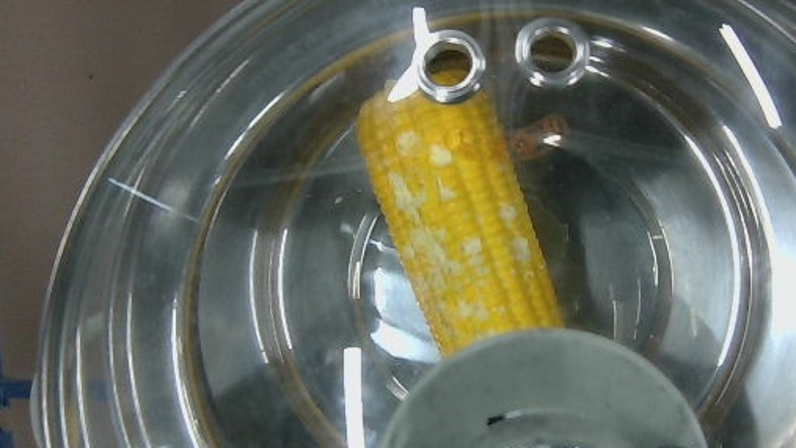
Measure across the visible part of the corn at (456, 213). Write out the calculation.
Actual size ≈ 4.5 cm
Opposite edges: (391, 234), (519, 193)
Size in pixels = √((519 − 391)² + (234 − 193)²) = 134 px
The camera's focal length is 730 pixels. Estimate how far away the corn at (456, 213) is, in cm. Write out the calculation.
Depth = focal length × actual size ÷ size in pixels = 730 × 4.5 ÷ 134 = 24.5 cm
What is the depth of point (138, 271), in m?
0.20
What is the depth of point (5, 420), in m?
0.36
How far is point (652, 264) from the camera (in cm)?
28.3
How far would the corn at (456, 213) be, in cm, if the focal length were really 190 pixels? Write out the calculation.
Depth = focal length × actual size ÷ size in pixels = 190 × 4.5 ÷ 134 = 6.4 cm
